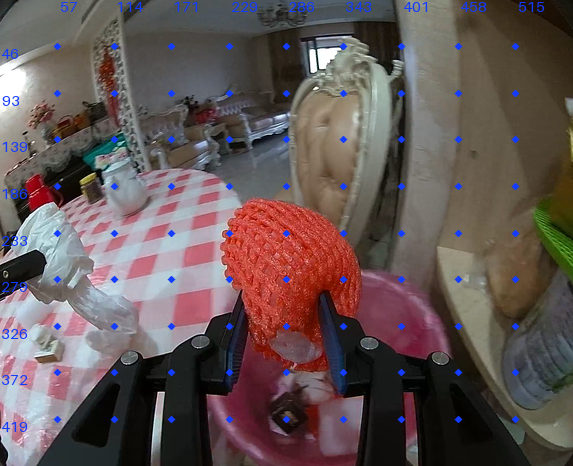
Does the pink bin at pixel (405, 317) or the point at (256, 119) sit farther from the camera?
Looking at the pink bin at pixel (405, 317) and the point at (256, 119), the one further back is the point at (256, 119).
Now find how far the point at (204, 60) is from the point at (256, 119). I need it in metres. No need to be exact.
Between the point at (256, 119) and the point at (204, 60), the distance is 1.6 metres.
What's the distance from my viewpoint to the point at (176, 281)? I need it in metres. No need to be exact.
Judging by eye, the point at (176, 281) is 0.3 metres from the camera.
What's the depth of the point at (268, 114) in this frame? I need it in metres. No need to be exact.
The estimated depth of the point at (268, 114) from the camera is 4.5 metres.
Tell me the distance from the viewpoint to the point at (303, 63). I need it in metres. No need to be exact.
From where the picture was taken, the point at (303, 63) is about 4.4 metres away.
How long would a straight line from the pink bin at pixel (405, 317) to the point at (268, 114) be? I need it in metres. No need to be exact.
distance from the pink bin at pixel (405, 317) to the point at (268, 114) is roughly 5.0 metres
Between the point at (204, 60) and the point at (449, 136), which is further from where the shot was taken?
Depth comparison of the point at (449, 136) and the point at (204, 60): the farther is the point at (204, 60).
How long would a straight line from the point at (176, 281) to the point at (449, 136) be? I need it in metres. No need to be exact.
The distance of the point at (176, 281) from the point at (449, 136) is about 0.4 metres.
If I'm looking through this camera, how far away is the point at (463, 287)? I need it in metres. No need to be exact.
The estimated depth of the point at (463, 287) from the camera is 0.2 metres.
